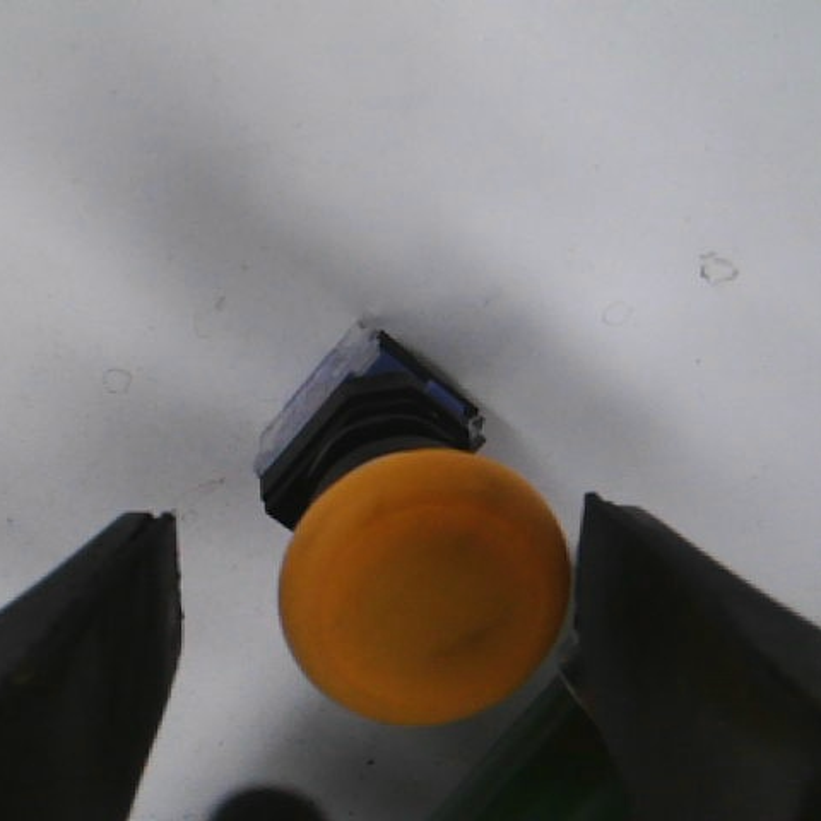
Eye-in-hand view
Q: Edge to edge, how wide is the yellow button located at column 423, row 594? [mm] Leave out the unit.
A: 38
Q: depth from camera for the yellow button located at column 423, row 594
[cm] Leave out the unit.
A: 10.8
